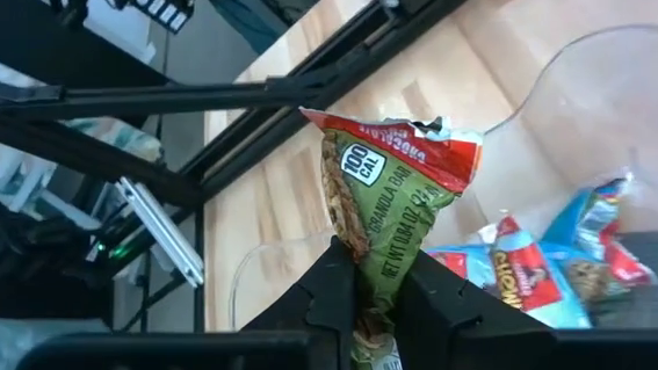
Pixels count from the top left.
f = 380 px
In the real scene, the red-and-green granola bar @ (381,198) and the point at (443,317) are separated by 0.03 m, point to point.
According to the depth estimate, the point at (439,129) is 0.08 m from the camera.
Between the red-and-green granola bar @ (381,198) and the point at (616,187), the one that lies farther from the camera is the point at (616,187).
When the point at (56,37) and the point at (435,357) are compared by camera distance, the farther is the point at (56,37).
